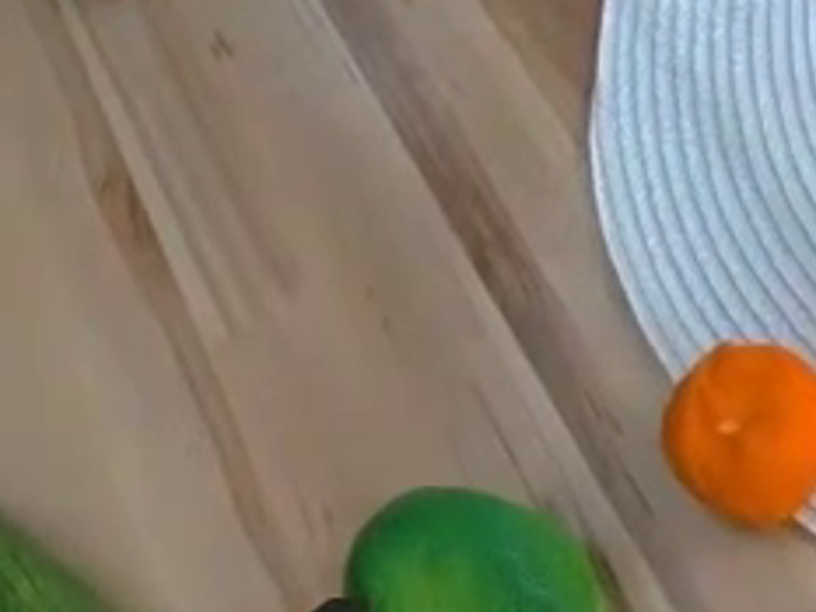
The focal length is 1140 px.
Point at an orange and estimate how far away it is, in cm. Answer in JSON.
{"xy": [747, 435], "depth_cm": 26.2}
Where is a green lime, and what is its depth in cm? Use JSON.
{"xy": [478, 592], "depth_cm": 26.1}
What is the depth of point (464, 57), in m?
0.358
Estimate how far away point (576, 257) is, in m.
0.325
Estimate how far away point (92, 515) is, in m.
0.359
